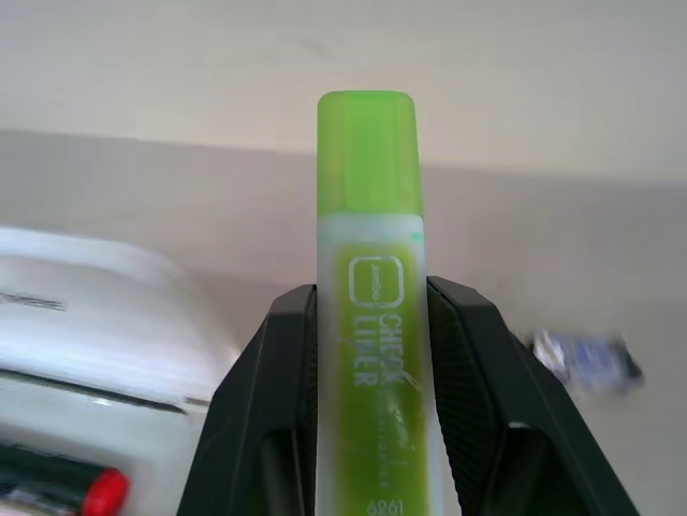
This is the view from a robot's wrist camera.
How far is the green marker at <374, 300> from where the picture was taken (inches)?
3.4 inches
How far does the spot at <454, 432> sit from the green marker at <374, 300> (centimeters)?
2.9 centimeters
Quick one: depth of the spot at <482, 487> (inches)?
2.5 inches
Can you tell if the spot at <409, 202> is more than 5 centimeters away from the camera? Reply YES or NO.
YES
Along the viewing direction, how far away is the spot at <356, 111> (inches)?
4.0 inches
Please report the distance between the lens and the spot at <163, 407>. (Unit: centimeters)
18.5 centimeters
